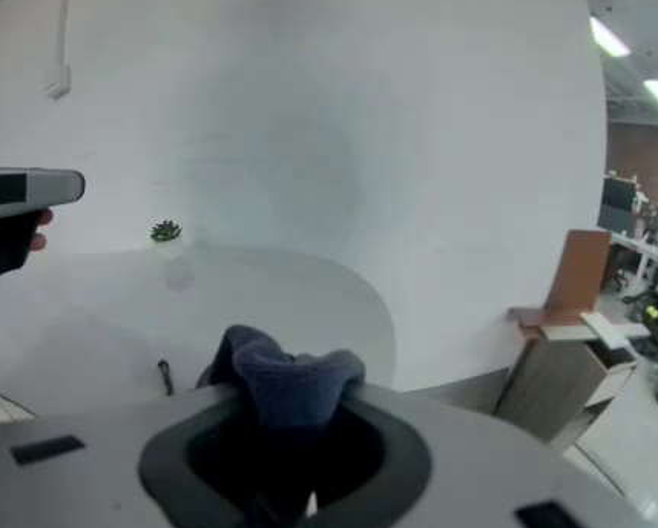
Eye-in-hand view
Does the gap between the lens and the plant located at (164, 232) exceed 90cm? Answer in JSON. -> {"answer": false}
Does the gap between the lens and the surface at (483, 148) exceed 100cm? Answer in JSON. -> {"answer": false}
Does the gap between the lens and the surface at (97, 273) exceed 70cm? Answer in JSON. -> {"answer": false}
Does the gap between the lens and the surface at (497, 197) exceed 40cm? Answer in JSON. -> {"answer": true}
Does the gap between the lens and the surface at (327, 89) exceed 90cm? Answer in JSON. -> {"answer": false}
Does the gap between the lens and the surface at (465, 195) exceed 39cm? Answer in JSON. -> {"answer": true}
